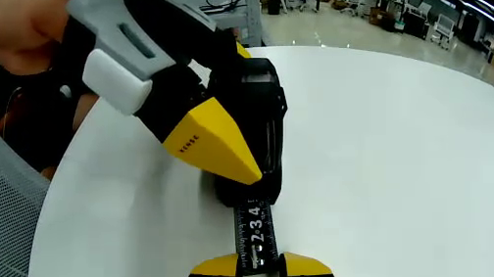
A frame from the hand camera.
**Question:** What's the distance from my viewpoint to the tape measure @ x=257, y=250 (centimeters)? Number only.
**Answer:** 11.1

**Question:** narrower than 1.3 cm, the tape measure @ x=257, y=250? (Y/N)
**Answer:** N

